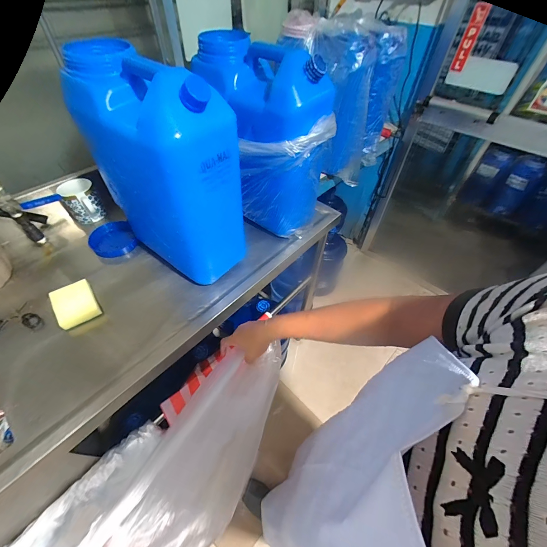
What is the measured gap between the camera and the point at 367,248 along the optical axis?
1.972 m

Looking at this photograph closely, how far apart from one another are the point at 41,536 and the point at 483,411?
910 mm

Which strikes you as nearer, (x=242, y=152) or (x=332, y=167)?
(x=242, y=152)

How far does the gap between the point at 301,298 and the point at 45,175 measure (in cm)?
114.6

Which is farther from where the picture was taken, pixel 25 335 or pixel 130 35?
pixel 130 35

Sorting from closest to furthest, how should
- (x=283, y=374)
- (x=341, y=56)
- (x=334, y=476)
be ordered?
1. (x=334, y=476)
2. (x=341, y=56)
3. (x=283, y=374)

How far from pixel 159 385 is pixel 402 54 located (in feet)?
4.871

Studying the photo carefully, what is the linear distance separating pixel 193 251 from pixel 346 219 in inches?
61.45

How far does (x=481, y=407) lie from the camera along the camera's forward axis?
7.73 inches

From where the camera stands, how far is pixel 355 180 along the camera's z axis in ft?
3.845

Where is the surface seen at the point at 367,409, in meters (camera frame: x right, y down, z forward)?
(0.105, 0.152, 0.296)

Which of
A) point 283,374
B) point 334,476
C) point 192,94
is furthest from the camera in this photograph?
point 283,374

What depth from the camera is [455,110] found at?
1.179 metres

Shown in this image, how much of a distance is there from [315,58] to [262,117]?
0.449ft

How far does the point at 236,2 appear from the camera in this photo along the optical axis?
94.6cm

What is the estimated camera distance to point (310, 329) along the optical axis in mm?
472

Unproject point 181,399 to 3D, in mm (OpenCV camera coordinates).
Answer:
(-265, 365, 768)

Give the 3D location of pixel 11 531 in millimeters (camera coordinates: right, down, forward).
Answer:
(-588, 581, 596)

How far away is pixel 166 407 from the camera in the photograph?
750 mm

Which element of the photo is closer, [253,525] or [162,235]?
[162,235]

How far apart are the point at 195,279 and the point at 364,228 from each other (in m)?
1.646

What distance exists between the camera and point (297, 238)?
760 mm

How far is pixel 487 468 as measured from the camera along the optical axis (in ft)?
0.549
